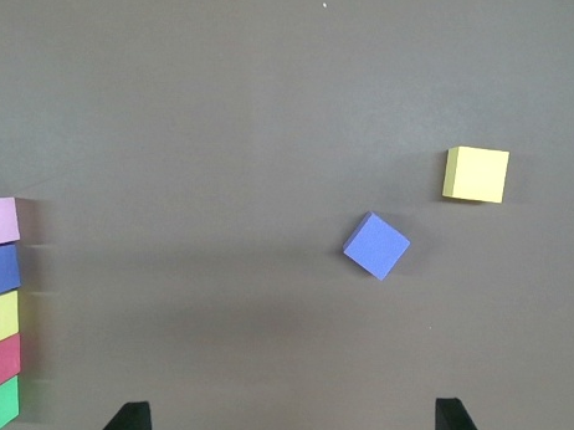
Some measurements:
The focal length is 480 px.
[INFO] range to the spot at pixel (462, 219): 62.6 centimetres.
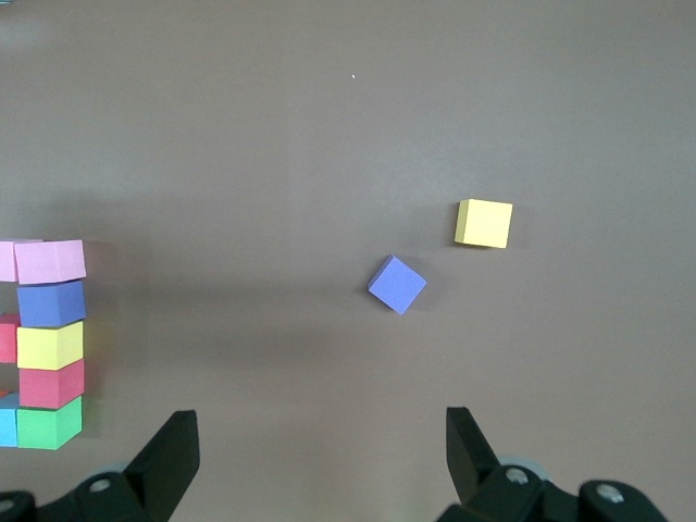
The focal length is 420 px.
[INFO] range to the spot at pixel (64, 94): 64.3 centimetres.
